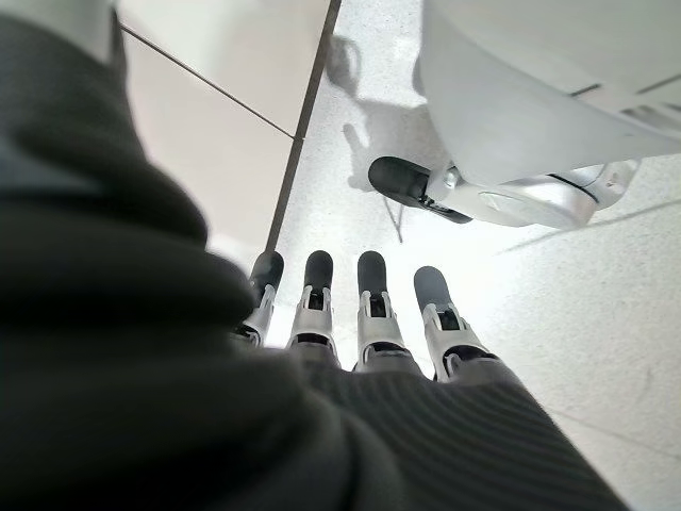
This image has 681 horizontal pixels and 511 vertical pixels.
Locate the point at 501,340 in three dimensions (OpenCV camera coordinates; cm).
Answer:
(29.7, 13.0, 50.0)

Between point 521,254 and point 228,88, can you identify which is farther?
point 521,254

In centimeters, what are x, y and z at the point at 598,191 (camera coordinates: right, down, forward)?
(20.2, -4.8, 22.2)

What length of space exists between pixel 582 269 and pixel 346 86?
1.543 feet

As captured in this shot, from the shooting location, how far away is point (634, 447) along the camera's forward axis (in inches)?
17.42

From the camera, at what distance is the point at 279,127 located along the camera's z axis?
44.0cm

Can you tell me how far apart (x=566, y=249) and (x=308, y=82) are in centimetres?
46.0

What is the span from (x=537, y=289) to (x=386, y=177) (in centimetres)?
28.8

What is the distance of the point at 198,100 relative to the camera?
30.2 centimetres

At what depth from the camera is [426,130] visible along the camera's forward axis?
0.52 meters

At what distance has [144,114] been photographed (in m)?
0.26

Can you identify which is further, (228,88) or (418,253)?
(418,253)

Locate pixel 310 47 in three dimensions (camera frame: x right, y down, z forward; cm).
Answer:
(-0.6, -30.9, 46.0)

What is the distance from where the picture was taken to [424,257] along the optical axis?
532 millimetres

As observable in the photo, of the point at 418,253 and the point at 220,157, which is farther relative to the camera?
the point at 418,253

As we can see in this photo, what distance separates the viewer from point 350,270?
0.56 meters

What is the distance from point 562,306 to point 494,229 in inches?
5.84

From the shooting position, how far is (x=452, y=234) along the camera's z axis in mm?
516

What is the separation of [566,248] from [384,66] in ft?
1.33

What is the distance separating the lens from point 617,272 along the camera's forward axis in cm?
44.2

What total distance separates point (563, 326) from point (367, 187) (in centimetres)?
36.8
